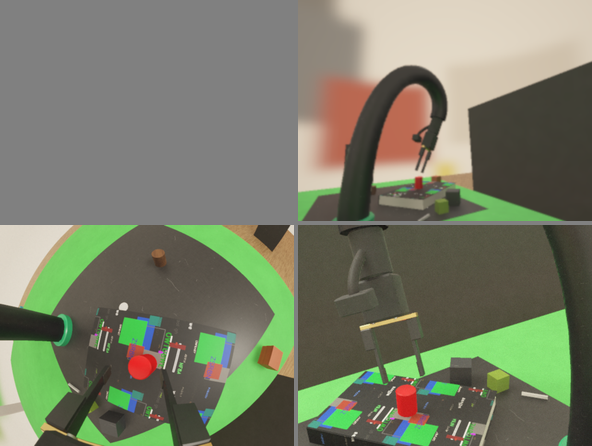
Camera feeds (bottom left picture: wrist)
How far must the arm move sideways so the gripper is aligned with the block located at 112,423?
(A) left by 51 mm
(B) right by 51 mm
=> A
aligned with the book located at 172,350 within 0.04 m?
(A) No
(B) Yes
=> A
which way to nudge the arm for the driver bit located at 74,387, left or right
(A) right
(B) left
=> B
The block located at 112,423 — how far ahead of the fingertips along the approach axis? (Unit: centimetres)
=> 2.3 cm.
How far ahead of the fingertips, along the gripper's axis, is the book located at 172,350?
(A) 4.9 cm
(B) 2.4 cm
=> A
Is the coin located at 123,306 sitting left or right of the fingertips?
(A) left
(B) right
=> A
